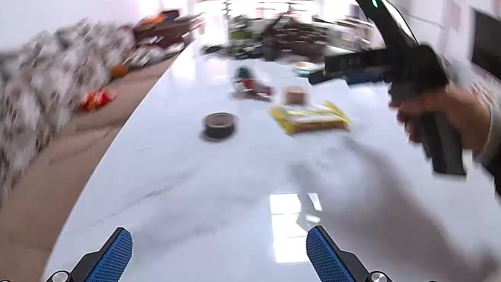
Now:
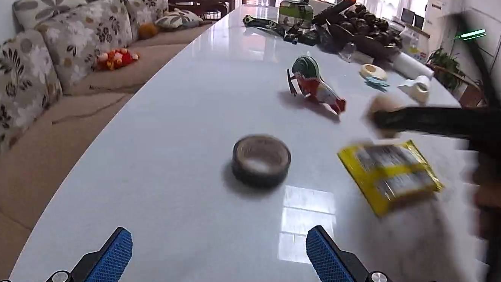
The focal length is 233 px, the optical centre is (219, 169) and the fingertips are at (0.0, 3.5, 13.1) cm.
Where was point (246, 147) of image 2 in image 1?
[211, 119]
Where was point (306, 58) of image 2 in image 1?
[244, 66]
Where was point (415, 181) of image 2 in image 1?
[321, 117]
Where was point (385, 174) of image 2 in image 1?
[296, 116]
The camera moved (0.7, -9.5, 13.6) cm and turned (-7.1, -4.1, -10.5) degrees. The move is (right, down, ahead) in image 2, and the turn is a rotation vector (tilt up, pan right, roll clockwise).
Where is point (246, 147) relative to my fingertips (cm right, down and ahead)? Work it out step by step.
Same point in image 1: (211, 119)
Lens distortion: small
Without the rotation = (211, 119) rotated by (7.1, 4.1, 10.5) degrees = (240, 89)
Shift in y = 89 − 147 = -58 px
Pixels from centre = 89 − 169 = -80 px
Depth = (focal length × move down − pixels from centre × move ahead) / shift = (233 × (-9.5) − (-80) × 13.6) / (-58) = (-2213.5 − (-1088)) / (-58) = -1125.5 / (-58) = 19.4 cm
Right of the camera = (x − centre x) × depth / focal length = (246 − 219) × 19.4 / 233 = 2.2 cm
Down from the camera = (y − centre y) × depth / focal length = (147 − 169) × 19.4 / 233 = -1.8 cm
Offset = (right, down, depth) − fingertips = (2.2, -1.8, 19.4) − (0.0, 3.5, 13.1) = (2.2, -5.3, 6.3) cm
Between the fingers? no
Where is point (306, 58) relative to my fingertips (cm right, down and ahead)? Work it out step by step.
Same point in image 1: (244, 66)
Lens distortion: too large to triangulate
Depth ≈ 25.1 cm
Right of the camera ≈ 10.8 cm
Down from the camera ≈ -13.8 cm
Offset = (right, down, depth) − fingertips = (10.8, -13.8, 25.1) − (0.0, 3.5, 13.1) = (10.8, -17.3, 12.0) cm
Between the fingers? no
